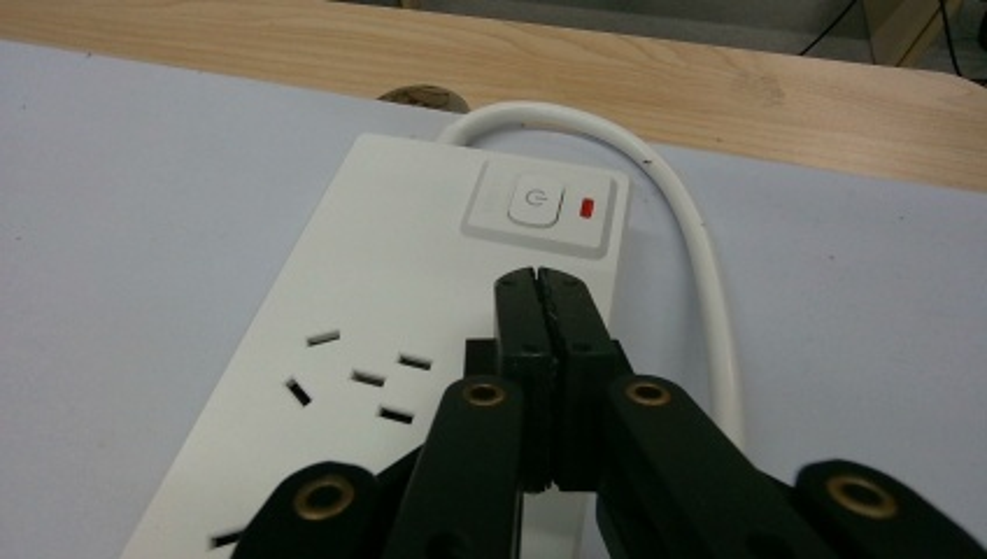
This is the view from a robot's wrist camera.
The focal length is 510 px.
(1) how wide the power button at pixel column 536, row 201 is (cm)?
Solution: The power button at pixel column 536, row 201: about 1.3 cm.
(2) distance camera the power button at pixel column 536, row 201
Give it in cm.
Solution: Depth: 13.7 cm.
